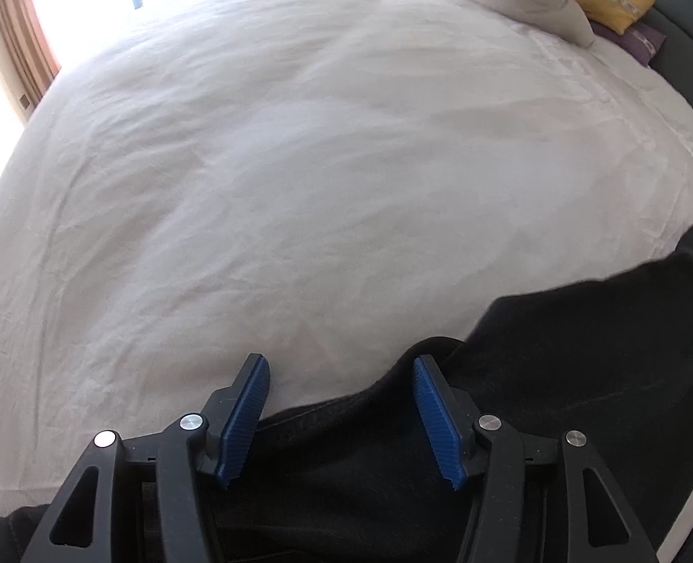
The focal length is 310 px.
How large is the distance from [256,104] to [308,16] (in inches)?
10.60

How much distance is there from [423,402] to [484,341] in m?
0.04

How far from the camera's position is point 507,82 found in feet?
0.82

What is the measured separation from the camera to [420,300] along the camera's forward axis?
0.422 ft

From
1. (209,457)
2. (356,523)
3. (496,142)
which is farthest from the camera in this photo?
(496,142)

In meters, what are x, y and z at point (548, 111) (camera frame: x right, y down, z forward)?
(0.206, -0.173, 0.233)

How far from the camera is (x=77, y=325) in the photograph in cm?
10.8

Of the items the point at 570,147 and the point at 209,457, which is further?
the point at 570,147

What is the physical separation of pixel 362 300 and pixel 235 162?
0.347ft

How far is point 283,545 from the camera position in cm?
7.7

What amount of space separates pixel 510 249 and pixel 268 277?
0.12m

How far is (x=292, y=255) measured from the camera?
0.13 meters

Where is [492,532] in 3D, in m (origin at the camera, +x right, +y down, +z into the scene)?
(0.027, 0.046, 0.039)

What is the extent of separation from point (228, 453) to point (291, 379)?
0.153 feet

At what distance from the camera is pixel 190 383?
0.11 metres

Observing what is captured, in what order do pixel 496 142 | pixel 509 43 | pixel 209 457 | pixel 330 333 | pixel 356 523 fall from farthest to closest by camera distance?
pixel 509 43
pixel 496 142
pixel 330 333
pixel 356 523
pixel 209 457

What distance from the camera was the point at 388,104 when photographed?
19.7 cm

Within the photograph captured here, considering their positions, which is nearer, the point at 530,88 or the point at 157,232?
the point at 157,232

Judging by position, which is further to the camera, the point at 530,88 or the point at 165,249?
the point at 530,88

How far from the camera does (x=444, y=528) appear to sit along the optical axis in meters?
0.08

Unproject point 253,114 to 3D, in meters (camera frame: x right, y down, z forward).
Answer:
(-0.062, -0.112, 0.182)

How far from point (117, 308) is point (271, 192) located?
0.10 m

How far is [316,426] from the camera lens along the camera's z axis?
0.329ft
